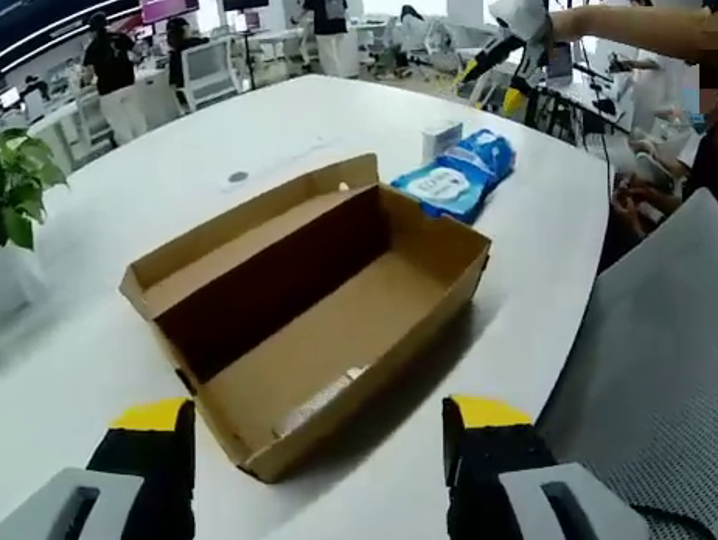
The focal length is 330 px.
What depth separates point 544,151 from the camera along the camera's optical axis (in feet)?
2.158

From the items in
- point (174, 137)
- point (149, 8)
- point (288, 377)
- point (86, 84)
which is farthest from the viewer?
point (149, 8)

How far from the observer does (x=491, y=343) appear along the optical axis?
328mm

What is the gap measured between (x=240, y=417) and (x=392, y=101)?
89.7 centimetres

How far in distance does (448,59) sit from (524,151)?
14.591 feet

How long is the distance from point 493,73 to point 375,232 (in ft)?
7.430

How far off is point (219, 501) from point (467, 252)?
33.8cm

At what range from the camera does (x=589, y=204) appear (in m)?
0.511

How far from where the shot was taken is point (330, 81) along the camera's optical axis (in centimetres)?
107.5

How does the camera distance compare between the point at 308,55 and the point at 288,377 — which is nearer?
the point at 288,377

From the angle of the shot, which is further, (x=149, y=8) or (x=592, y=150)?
(x=149, y=8)

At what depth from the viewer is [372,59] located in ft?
13.309

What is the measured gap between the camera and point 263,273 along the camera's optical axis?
30.9cm

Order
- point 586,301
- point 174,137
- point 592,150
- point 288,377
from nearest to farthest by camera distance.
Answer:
point 288,377 → point 586,301 → point 174,137 → point 592,150

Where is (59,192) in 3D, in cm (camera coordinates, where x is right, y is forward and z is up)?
(-83.4, 61.7, 21.3)

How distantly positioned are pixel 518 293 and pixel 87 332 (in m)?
0.561

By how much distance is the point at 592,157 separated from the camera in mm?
661

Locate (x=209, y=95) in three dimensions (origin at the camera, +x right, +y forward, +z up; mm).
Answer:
(-1213, 2241, 1448)

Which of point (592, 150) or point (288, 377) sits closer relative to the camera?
point (288, 377)

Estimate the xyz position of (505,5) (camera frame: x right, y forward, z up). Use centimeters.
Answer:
(21.5, 30.5, 35.1)

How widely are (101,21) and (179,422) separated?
9.839 ft

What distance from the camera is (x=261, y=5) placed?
2.785 m

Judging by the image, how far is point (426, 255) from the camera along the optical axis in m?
0.381
